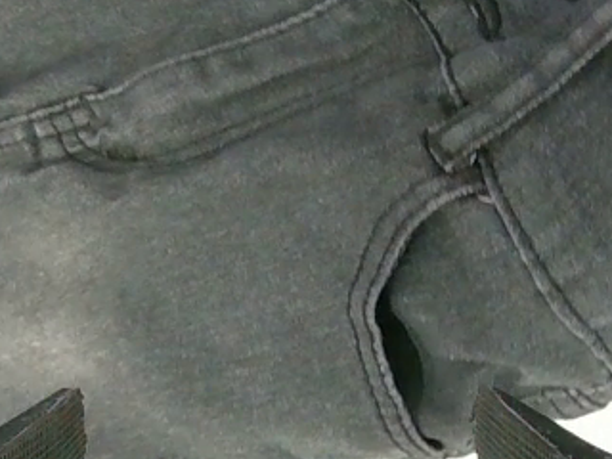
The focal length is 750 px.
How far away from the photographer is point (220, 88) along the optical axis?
0.785ft

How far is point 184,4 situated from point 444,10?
0.272ft

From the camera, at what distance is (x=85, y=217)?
0.271m

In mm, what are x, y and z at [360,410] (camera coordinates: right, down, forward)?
(18, 60, 243)

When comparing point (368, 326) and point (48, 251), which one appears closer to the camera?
point (368, 326)

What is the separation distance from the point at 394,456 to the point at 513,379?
0.051 metres

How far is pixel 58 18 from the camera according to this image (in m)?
0.258

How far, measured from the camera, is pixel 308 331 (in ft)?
0.807

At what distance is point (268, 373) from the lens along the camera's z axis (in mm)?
256

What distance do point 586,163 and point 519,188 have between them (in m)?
0.018

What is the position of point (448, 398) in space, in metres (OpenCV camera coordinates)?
(0.045, 0.054, 0.236)

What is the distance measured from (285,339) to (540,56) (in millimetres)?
117

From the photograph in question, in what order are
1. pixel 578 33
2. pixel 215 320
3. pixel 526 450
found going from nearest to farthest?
pixel 526 450 → pixel 578 33 → pixel 215 320

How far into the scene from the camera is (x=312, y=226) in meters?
0.240

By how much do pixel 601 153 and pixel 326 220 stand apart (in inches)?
3.23

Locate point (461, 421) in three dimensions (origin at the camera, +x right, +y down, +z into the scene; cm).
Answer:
(5.0, 6.2, 23.6)

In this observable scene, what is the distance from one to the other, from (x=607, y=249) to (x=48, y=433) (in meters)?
0.154

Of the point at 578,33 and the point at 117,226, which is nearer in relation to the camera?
the point at 578,33

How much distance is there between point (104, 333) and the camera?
27.9 centimetres

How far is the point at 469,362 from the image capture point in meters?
0.228

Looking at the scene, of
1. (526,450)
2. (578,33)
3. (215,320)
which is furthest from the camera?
(215,320)

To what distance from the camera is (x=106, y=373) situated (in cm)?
28.2

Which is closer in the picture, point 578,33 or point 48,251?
point 578,33
